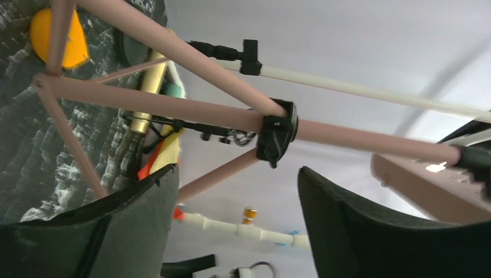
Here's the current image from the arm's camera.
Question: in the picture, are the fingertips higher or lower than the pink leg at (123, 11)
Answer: In the picture, the fingertips appear lower than the pink leg at (123, 11).

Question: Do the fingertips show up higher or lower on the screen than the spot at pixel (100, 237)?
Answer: The fingertips are higher in the image.

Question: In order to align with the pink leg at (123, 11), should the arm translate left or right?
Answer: Left, as far as I can tell.

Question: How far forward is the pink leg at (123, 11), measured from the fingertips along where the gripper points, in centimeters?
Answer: Approx. 4.8 centimeters.

